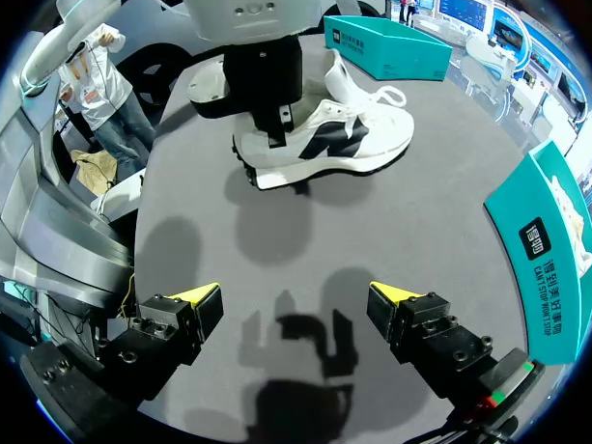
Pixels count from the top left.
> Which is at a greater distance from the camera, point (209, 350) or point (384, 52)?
point (384, 52)
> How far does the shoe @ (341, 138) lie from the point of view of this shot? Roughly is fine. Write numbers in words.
twenty-four centimetres
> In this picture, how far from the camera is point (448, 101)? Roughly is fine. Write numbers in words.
thirty-seven centimetres
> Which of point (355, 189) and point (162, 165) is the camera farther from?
point (162, 165)
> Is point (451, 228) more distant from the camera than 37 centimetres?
no
